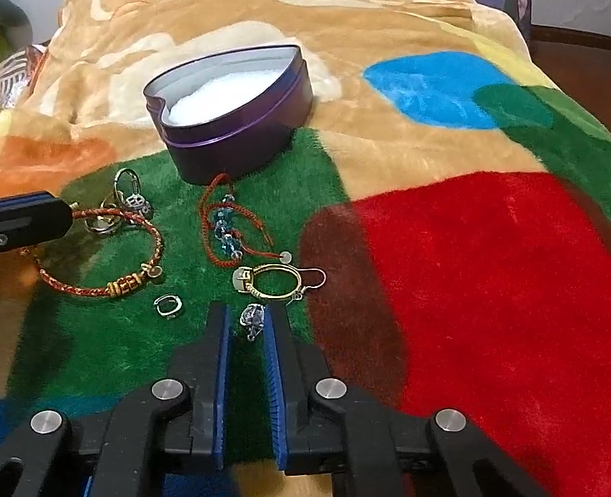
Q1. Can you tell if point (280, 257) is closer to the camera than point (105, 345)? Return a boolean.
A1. false

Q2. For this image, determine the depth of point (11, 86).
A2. roughly 0.783 m

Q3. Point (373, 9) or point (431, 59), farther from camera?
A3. point (373, 9)

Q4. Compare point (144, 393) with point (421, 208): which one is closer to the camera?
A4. point (144, 393)

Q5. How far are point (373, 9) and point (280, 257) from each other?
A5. roughly 0.298 m

